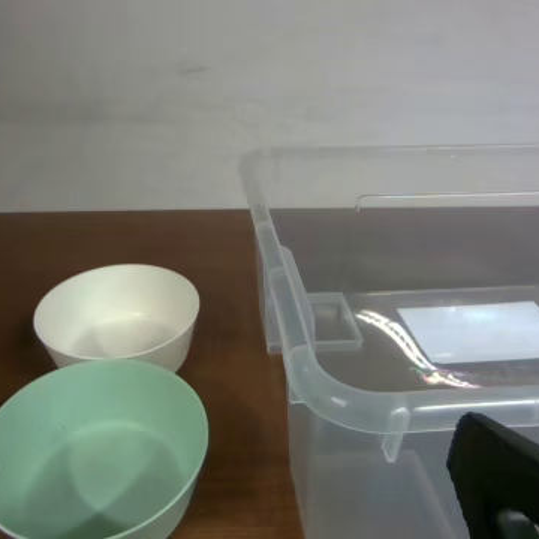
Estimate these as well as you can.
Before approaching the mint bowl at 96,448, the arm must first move 7.9 centimetres to the left and 15.8 centimetres down.
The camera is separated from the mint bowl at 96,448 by 29.9 centimetres.
